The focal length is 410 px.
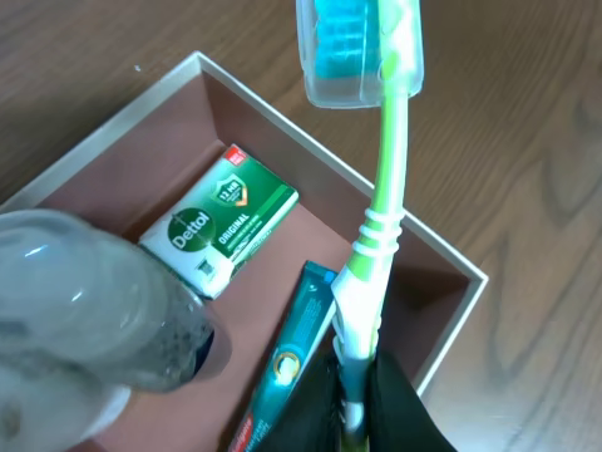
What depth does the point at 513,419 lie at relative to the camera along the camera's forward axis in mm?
257

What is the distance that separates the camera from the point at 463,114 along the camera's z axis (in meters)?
0.328

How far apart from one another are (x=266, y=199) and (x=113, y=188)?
86 mm

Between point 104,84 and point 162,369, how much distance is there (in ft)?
0.772

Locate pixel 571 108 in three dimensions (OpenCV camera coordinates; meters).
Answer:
(0.242, -0.105, 0.339)

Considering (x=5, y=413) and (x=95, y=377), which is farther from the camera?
(x=95, y=377)

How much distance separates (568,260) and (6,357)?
1.110ft

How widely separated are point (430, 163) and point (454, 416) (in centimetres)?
18.2

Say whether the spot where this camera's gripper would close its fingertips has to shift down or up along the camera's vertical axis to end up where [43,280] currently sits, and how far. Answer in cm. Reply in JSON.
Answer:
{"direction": "up", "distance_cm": 2.0}

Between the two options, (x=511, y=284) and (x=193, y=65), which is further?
(x=511, y=284)

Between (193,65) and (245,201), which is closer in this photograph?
(193,65)

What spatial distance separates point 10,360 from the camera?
0.133 m

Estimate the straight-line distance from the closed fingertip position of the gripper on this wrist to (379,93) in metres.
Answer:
0.062

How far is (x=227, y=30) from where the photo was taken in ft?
1.100

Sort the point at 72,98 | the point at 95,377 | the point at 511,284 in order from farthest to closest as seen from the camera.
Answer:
the point at 72,98 → the point at 511,284 → the point at 95,377

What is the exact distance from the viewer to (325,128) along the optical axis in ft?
1.032

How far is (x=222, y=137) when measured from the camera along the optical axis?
29.2cm

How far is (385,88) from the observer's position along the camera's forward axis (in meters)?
0.076

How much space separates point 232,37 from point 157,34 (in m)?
0.057

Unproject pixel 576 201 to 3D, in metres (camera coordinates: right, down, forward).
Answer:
(0.226, -0.020, 0.311)

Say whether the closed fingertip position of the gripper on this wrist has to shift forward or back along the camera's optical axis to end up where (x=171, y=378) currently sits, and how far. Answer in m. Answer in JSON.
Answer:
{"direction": "forward", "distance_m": 0.071}

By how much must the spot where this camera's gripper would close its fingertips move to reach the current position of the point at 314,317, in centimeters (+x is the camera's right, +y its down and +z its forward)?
(0.0, 2.3, 16.3)

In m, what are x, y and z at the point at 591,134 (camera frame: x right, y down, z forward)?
(0.256, -0.081, 0.332)

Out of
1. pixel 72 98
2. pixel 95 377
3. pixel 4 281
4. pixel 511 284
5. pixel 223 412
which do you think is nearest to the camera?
pixel 4 281

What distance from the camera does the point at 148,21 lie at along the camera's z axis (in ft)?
1.089

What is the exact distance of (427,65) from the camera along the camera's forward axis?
0.340 metres

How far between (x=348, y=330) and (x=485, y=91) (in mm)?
329
